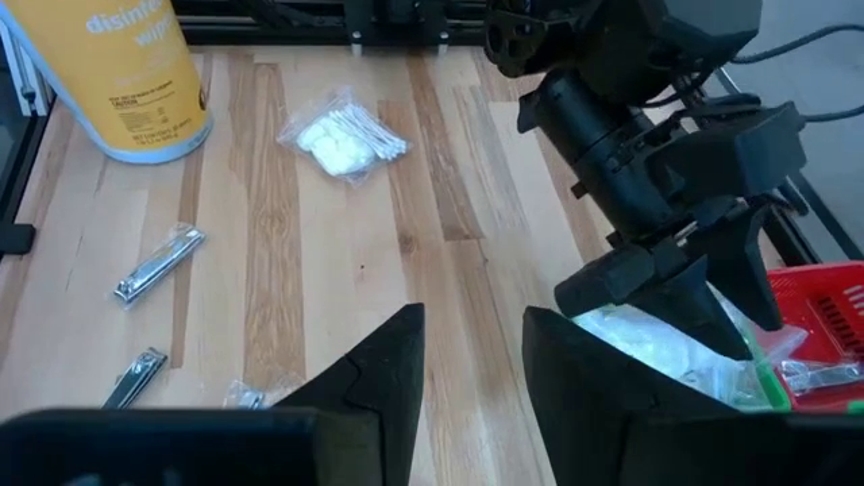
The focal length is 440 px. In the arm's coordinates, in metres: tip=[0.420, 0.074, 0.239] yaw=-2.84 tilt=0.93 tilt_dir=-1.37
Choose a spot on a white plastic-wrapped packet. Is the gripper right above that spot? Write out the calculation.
White plastic-wrapped packet: pixel (331, 130)
Where the gripper would land: (403, 453)
Offset right in the picture ≈ -0.086 m
Offset up in the picture ≈ 0.294 m
Picture right, in the arm's axes = (cos(yaw), sin(yaw)) = (cos(-2.84), sin(-2.84)) = (-0.955, -0.297)
Picture up, in the arm's axes = (-sin(yaw), cos(yaw)) = (0.297, -0.955)
Move = offset right × picture right + offset up × picture up = -0.086 × (-0.955, -0.297) + 0.294 × (0.297, -0.955) = (0.169, -0.255) m
Goal = tip + move = (0.420, 0.074) + (0.169, -0.255) = (0.589, -0.181) m
Length of the move = √(0.169² + (-0.255)²) = 0.306 m
Lined up (within 0.02 m)? 0.306 ≥ 0.02, so no
